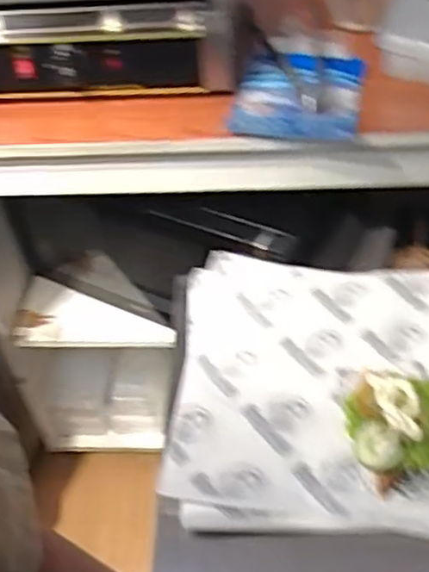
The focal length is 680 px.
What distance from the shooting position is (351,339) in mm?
716

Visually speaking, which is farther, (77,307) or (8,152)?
(77,307)

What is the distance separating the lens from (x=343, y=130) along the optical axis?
2.860ft

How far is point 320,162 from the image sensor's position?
92.1 cm

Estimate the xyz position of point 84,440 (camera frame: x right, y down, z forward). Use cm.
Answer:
(-28.9, 34.4, 150.3)

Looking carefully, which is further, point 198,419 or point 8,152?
point 8,152

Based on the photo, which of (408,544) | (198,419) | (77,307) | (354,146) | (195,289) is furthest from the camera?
(77,307)

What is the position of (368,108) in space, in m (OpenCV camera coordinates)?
(0.205, -0.235, 0.911)

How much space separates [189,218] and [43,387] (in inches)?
23.56

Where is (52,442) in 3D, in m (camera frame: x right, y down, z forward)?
(-0.360, 0.348, 1.503)

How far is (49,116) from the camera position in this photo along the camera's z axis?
3.156 feet

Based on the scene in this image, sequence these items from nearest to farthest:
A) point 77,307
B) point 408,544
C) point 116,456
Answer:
point 408,544 < point 77,307 < point 116,456

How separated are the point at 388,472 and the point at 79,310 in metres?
0.807

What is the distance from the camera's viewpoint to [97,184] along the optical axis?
3.140 ft

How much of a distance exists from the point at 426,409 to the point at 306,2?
0.876 meters

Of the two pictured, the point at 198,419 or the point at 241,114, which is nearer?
the point at 198,419

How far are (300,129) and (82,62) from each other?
0.986 feet

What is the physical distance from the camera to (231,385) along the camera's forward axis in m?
0.687

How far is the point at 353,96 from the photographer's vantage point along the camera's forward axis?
2.970 ft

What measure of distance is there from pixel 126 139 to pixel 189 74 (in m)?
0.128

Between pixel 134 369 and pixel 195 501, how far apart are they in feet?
2.786

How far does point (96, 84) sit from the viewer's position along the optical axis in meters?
0.923

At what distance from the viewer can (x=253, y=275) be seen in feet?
2.551
